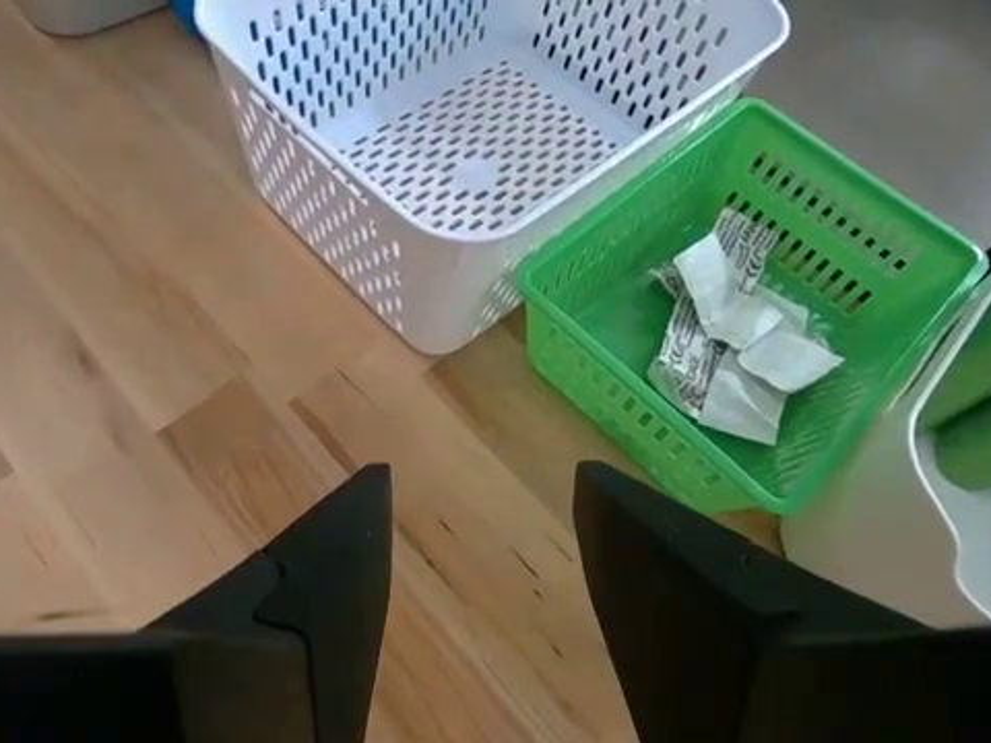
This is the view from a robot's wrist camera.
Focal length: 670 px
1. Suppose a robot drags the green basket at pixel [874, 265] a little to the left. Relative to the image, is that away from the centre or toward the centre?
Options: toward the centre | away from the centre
toward the centre
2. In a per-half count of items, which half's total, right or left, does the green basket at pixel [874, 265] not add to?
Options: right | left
left
